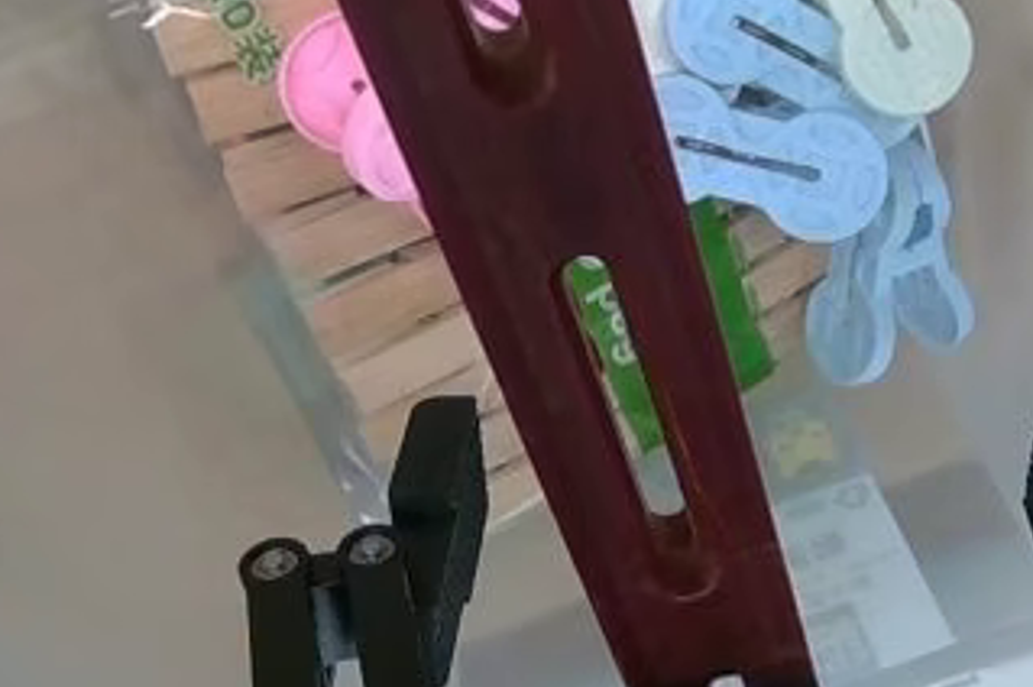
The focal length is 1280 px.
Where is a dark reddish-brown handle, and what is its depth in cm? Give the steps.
Location: (529, 134)
Edges: (400, 144), (640, 45)
Apparent span = √((640 − 400)² + (144 − 45)²) = 260 px
Actual span ≈ 1.8 cm
Distance from the camera = focal length × actual span / apparent span = 1280 × 1.8 / 260 = 8.9 cm
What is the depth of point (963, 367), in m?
0.340
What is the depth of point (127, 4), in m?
0.218
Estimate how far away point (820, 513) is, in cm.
27.7
